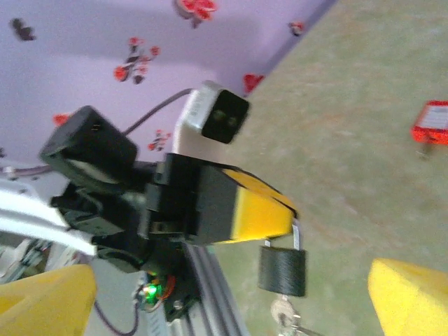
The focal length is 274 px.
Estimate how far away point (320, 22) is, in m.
0.61
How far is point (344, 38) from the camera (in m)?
0.52
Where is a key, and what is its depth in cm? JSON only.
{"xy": [283, 311], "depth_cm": 17.3}
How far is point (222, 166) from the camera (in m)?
0.23
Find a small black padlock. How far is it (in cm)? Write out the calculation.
Location: (282, 269)
Edge pixels: (260, 258), (305, 258)
Size in the image = 305 - 260 = 45 px
True size ≈ 3.0 cm
Depth = focal length · true size / size in the image = 274 · 3.0 / 45 = 18.3 cm
